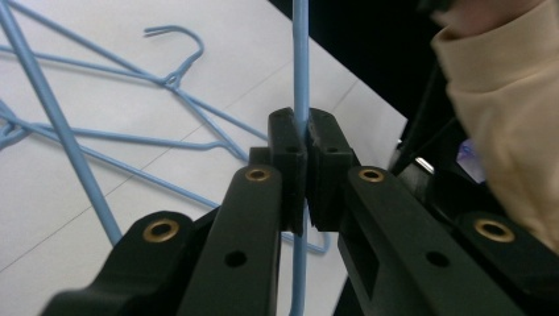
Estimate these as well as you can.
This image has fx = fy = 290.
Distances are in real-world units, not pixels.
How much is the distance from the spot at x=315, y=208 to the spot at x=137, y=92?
about 237 millimetres
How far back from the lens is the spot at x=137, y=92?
about 264 millimetres
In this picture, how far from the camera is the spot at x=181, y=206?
about 227 millimetres
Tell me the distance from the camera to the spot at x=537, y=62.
about 231 millimetres
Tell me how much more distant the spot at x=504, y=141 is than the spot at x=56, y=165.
about 69 millimetres
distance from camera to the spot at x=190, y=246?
about 62 millimetres
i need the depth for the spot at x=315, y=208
about 91 millimetres
